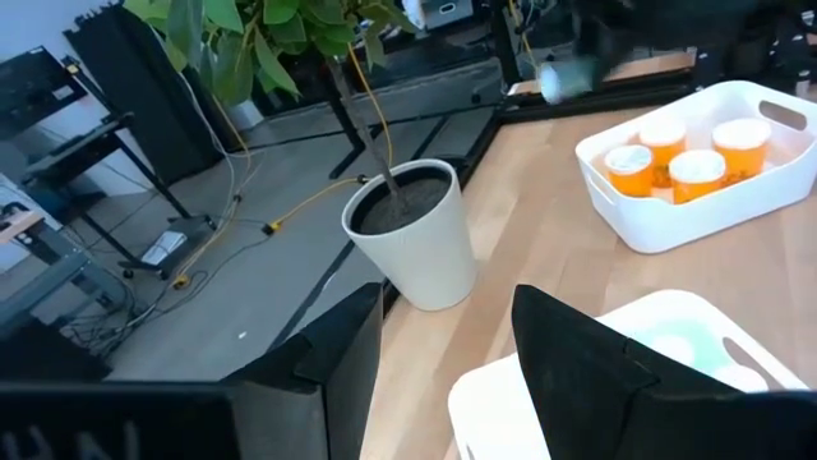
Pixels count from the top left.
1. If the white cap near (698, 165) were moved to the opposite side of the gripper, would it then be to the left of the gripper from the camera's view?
yes
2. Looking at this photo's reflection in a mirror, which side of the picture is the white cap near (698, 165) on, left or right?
left
